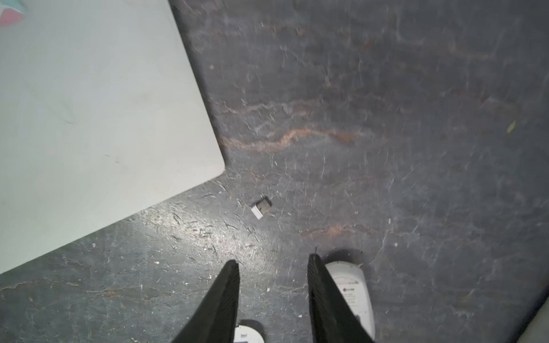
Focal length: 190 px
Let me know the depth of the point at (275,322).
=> 238 mm
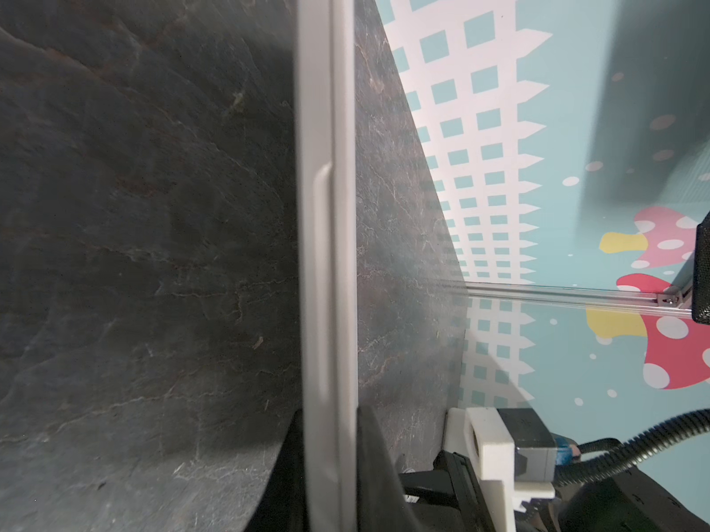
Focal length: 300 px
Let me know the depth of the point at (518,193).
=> 563 mm
